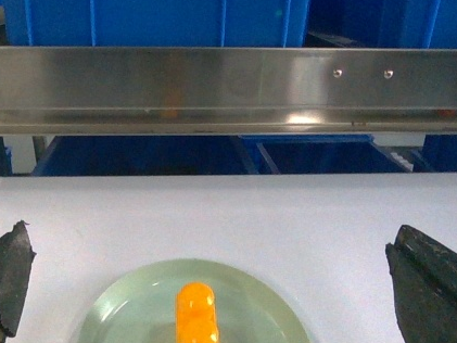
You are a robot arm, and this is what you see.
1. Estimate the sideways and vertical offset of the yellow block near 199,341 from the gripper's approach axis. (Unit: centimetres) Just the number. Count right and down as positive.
[1.3, 19.6]
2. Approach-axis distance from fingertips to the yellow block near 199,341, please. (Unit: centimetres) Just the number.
11.5
